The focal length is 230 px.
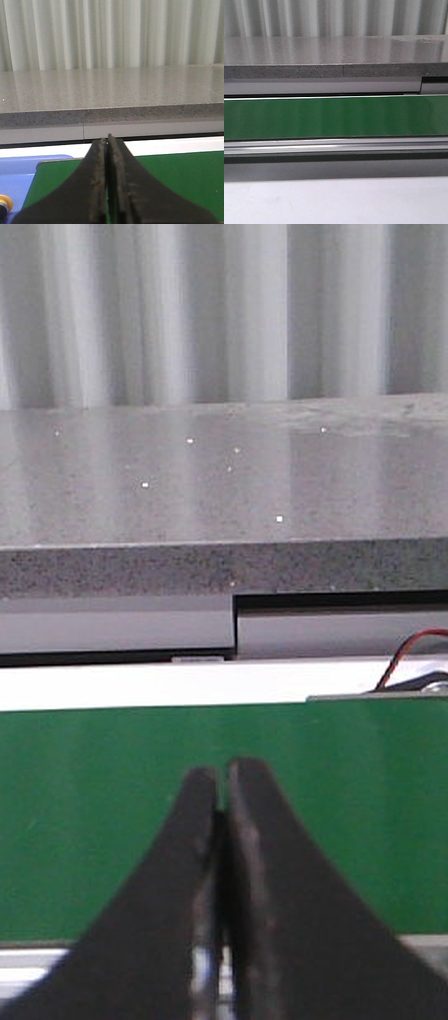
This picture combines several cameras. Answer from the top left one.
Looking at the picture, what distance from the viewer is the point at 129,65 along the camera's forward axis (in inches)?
42.86

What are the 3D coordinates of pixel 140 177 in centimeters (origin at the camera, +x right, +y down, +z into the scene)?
(1.0, 2.2, 8.0)

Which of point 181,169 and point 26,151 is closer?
point 181,169

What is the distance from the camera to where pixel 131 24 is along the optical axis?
101.5 cm

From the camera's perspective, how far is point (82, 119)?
0.576 metres

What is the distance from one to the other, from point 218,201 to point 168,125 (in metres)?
0.312

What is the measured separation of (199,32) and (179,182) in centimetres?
90.2

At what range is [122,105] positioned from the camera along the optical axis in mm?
576

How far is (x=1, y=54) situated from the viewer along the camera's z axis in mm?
1080

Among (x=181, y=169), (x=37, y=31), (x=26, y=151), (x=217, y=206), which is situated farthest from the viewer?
(x=37, y=31)

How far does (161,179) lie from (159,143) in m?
0.248

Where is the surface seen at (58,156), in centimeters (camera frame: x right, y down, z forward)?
(-11.3, 9.3, 48.5)

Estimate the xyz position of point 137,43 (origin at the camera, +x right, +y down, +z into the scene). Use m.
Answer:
(0.118, -0.313, 1.034)

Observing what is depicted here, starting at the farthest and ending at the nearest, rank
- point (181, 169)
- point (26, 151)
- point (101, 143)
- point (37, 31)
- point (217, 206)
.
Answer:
point (37, 31)
point (26, 151)
point (181, 169)
point (217, 206)
point (101, 143)

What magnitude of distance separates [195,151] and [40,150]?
373 millimetres

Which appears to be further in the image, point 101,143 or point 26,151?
point 26,151

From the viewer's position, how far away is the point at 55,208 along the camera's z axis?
6.2cm

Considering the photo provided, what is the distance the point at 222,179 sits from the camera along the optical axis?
13.32 inches

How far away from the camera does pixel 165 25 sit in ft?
3.339

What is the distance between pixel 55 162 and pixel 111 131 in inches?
9.14

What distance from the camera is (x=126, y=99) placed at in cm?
62.0

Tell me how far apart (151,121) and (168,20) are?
2.071 ft

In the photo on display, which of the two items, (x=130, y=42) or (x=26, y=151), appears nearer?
(x=26, y=151)
